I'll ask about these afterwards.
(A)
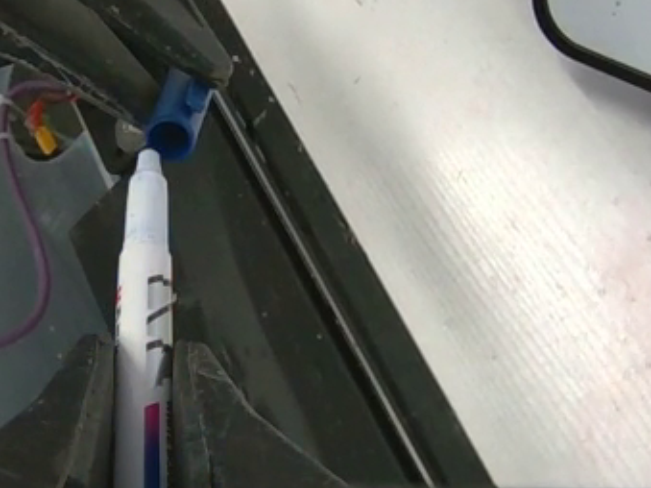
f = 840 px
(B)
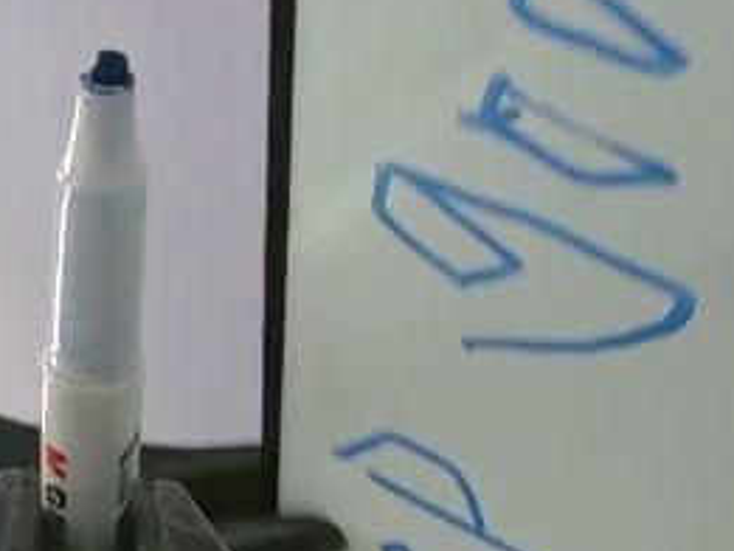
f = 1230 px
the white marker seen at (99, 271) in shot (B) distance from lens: 4 inches.
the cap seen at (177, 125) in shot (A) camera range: 7 inches.
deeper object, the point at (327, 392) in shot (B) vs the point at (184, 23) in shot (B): The point at (184, 23) in shot (B).
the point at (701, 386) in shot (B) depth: 9 inches.
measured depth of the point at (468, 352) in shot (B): 10 inches.
